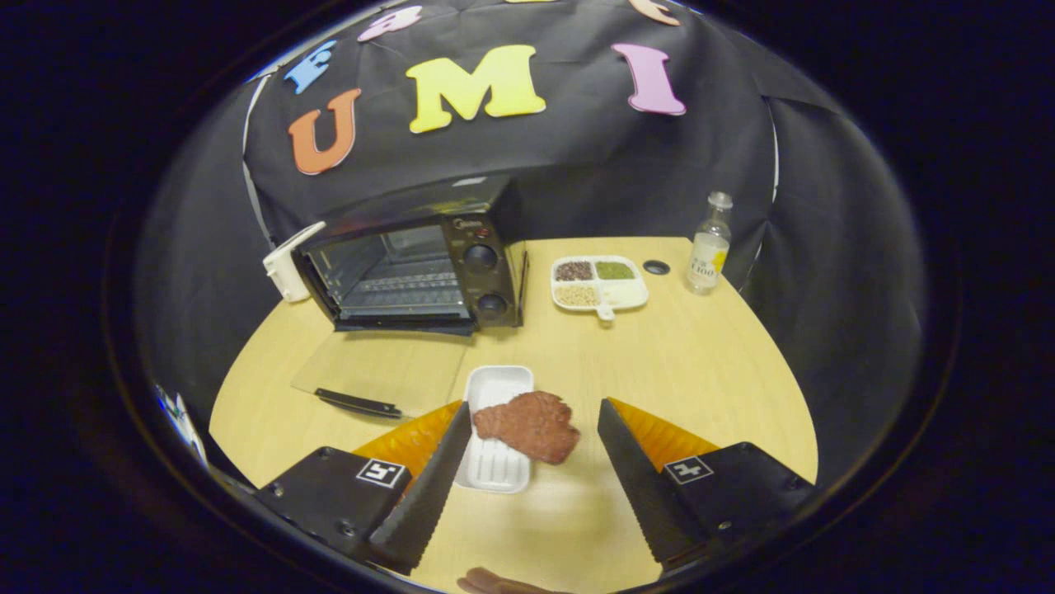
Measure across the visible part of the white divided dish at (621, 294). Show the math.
Real span ≈ 16.0 cm
Edges: (551, 289), (645, 286)
Span in pixels = √((645 - 551)² + (289 - 286)²) = 94 px
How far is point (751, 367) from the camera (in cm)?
26.8
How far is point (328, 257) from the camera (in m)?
0.342
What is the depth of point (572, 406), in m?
0.270
